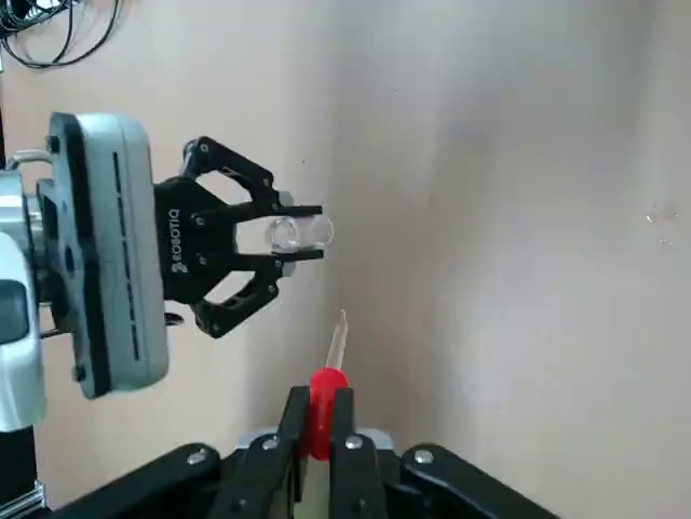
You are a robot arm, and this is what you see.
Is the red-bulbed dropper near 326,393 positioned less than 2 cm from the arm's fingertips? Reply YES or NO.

YES.

